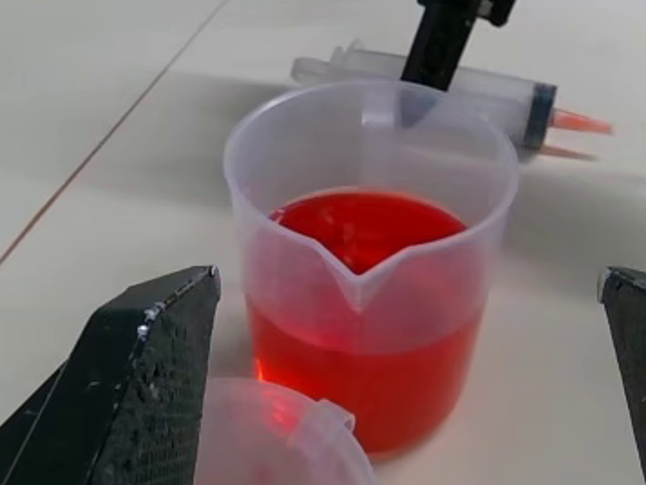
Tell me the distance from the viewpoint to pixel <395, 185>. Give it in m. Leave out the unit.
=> 0.283
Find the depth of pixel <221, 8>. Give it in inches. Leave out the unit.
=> 21.4
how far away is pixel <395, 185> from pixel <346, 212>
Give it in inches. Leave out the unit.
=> 0.9
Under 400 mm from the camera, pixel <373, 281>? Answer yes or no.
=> yes
